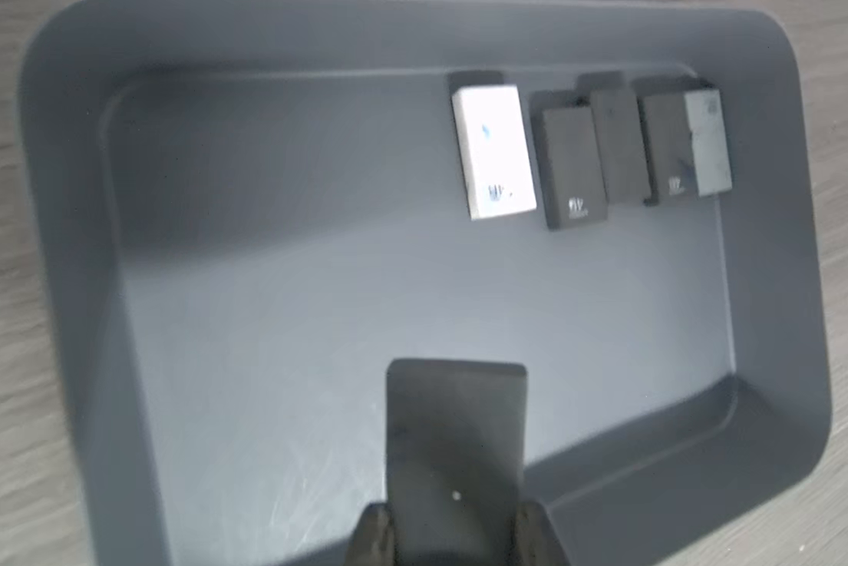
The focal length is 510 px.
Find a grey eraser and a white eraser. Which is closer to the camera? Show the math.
Grey eraser: pixel (707, 143), depth ≈ 24.1 cm
White eraser: pixel (494, 153), depth ≈ 19.1 cm
Depths: 19.1 < 24.1
Answer: white eraser
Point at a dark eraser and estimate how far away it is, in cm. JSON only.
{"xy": [456, 431], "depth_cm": 8.5}
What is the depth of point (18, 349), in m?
0.14
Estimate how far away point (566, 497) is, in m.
0.21
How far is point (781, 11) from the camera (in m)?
0.29
